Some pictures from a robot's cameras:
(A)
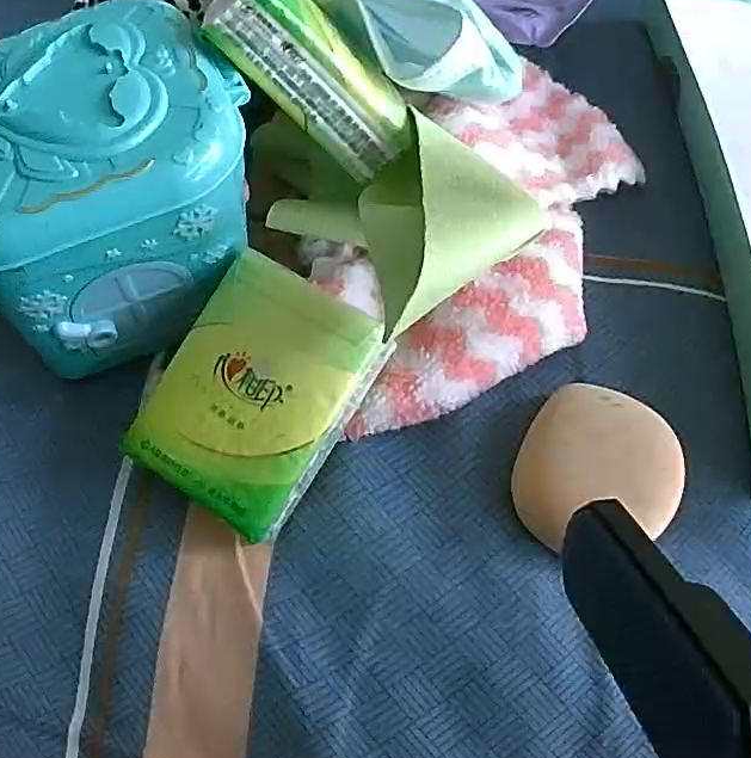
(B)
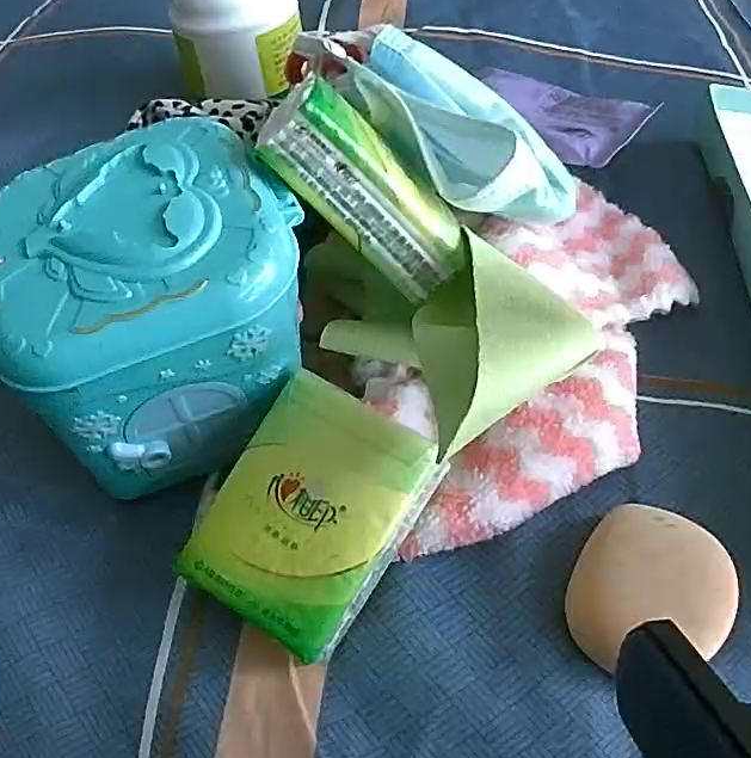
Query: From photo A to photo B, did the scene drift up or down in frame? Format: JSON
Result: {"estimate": "down"}
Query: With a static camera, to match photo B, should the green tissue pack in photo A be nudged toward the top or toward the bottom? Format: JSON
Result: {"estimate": "toward the bottom"}
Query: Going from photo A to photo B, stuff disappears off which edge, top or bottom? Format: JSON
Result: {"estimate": "bottom"}
